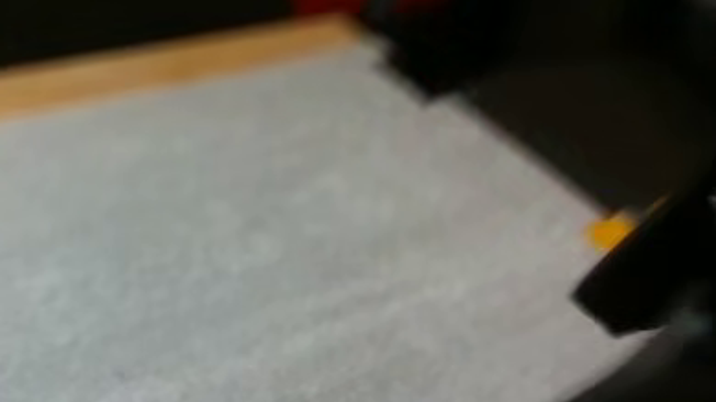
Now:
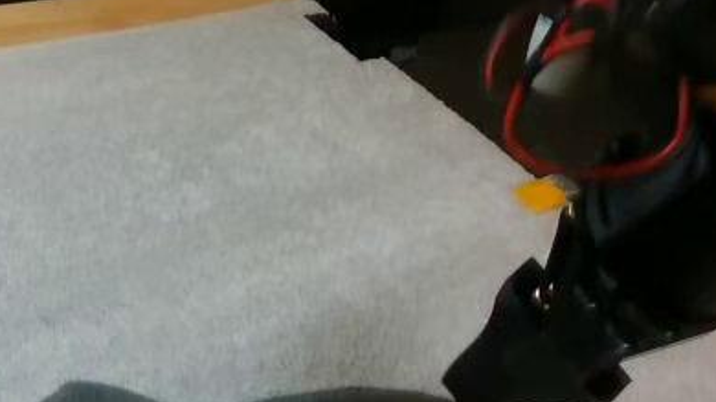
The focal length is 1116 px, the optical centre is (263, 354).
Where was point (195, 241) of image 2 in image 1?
[263, 292]
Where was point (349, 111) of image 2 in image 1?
[416, 154]
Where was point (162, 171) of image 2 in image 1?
[231, 223]
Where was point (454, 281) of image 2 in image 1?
[524, 326]
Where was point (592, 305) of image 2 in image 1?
moved
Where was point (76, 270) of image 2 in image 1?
[147, 325]
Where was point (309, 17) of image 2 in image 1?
[375, 61]
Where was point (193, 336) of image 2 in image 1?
[262, 389]
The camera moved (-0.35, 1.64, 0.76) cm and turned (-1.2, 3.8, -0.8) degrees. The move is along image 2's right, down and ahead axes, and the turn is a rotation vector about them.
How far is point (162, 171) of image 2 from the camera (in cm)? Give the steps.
Same point in image 1: (231, 223)
Lens distortion: small
Corrected for the turn = (231, 223) rotated by (1.2, -3.8, 0.8) degrees = (158, 198)
Shift in y = 198 − 171 = 27 px
Pixels from centre = 198 − 354 = -156 px
Depth = (focal length × move down − pixels from centre × move ahead) / shift = (1116 × 1.64 − (-156) × 0.76) / 27 = (1830.24 − (-118.56)) / 27 = 1948.8 / 27 = 72.2 cm
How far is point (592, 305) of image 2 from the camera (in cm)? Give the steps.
Same point in image 1: it moved, so can't triangulate
Estimated depth ≈ 40.7 cm
